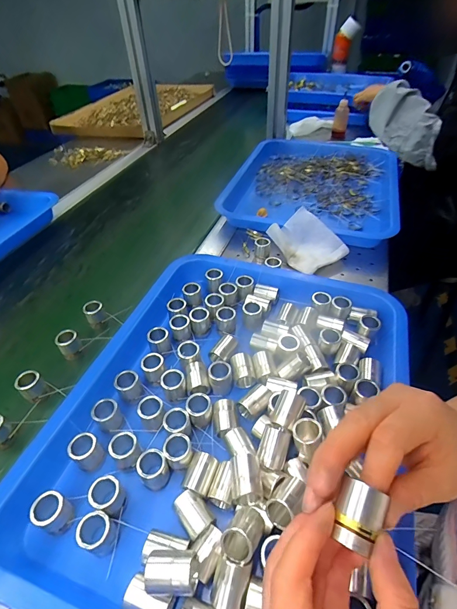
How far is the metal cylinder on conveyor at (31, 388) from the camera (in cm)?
35.6
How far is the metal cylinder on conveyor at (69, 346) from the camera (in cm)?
39.6
